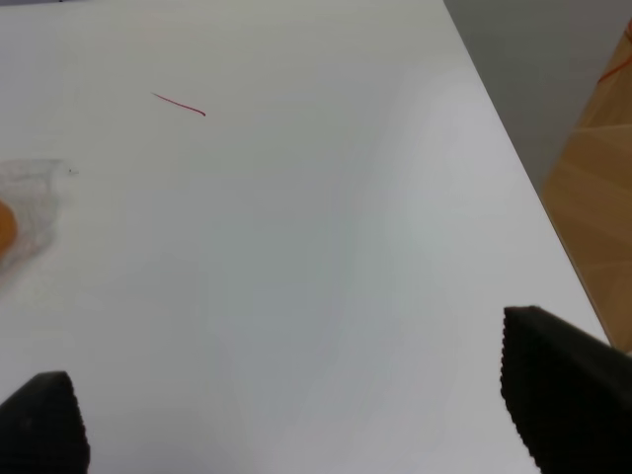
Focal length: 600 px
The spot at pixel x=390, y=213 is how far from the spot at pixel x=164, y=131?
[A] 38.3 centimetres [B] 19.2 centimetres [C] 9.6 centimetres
[B] 19.2 centimetres
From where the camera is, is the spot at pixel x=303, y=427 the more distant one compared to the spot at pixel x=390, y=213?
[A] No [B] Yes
[A] No
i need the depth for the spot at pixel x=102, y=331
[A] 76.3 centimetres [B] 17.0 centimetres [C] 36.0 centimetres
[C] 36.0 centimetres
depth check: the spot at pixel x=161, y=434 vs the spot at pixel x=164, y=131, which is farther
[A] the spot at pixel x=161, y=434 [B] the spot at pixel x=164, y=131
[B] the spot at pixel x=164, y=131
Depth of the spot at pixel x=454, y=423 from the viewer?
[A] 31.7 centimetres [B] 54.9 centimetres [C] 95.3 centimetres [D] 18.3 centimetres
[A] 31.7 centimetres
